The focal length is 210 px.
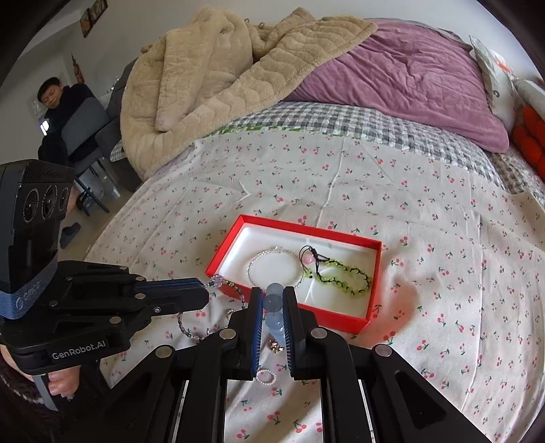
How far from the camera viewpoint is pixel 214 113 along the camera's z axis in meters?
0.54

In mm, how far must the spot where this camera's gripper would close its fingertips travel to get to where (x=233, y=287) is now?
100

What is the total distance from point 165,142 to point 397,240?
2.232 feet

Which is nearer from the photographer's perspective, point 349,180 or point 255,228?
point 255,228

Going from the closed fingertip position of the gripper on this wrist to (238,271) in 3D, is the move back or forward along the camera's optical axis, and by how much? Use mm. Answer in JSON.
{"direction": "forward", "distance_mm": 112}

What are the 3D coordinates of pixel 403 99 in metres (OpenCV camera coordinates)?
(0.377, -0.406, 0.418)

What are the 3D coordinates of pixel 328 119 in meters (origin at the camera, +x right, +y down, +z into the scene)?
(0.130, -0.281, 0.422)

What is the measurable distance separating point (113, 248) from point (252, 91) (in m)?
0.59

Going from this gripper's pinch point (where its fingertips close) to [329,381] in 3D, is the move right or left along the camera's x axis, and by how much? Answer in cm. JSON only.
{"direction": "right", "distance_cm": 1.7}

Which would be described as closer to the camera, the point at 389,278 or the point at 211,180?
the point at 389,278

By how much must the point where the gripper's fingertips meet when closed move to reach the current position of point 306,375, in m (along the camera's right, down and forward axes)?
(0.011, 0.014, -0.063)

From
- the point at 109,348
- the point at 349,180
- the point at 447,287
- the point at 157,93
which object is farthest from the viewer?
the point at 157,93

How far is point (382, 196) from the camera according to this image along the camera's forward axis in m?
0.30

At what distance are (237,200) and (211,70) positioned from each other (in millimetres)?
654

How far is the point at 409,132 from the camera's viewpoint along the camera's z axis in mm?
370

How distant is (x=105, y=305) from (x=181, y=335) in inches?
6.73

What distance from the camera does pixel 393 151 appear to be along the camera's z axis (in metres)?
0.34

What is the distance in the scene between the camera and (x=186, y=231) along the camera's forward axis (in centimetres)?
34.3

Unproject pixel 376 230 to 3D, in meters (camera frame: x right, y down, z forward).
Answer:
(0.149, -0.013, 0.278)

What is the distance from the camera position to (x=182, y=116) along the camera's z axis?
599 mm

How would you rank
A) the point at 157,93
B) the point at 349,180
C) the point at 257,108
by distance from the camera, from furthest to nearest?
the point at 157,93
the point at 257,108
the point at 349,180

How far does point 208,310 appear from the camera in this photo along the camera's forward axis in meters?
0.25

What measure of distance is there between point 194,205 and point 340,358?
37.6 cm

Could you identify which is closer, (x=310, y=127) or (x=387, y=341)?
(x=387, y=341)

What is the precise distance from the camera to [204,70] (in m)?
0.56

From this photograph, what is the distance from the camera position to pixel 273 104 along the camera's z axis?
533 mm

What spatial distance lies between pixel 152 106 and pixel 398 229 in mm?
906
